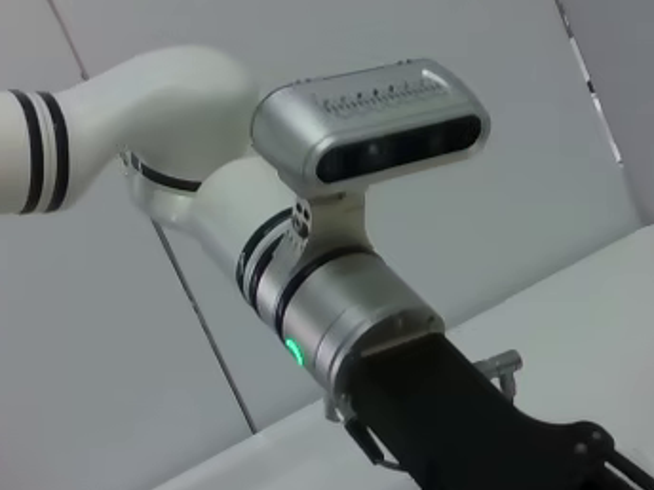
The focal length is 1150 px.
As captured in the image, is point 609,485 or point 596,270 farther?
point 596,270

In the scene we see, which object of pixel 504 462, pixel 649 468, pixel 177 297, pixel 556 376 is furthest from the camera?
pixel 177 297

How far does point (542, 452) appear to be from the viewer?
1.360 feet

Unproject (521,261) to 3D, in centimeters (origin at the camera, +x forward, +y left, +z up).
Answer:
(102.0, -17.4, -1.5)

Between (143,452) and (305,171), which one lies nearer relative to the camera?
(305,171)

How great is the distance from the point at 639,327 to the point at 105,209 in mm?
416

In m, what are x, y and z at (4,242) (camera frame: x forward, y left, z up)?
(0.890, 0.242, 0.002)

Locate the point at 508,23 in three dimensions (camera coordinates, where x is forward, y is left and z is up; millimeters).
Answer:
(994, -158, 193)

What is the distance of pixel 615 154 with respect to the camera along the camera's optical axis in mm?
1034

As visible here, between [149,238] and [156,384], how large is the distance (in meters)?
0.118

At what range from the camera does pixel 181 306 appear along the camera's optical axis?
0.932 metres

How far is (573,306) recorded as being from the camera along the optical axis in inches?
35.99

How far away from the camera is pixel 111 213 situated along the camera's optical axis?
0.910 meters

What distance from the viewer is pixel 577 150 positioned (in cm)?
102.5

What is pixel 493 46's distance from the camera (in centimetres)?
99.2

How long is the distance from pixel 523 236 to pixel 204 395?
0.313 metres

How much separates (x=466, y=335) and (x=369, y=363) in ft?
1.669

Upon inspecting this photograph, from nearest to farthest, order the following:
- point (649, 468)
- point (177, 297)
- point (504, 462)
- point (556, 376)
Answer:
point (504, 462)
point (649, 468)
point (556, 376)
point (177, 297)

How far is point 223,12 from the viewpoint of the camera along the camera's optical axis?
36.37 inches

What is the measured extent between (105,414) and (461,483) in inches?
22.29

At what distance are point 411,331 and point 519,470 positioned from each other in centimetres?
8.9

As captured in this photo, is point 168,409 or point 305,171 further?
point 168,409

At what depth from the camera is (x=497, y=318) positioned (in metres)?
0.974
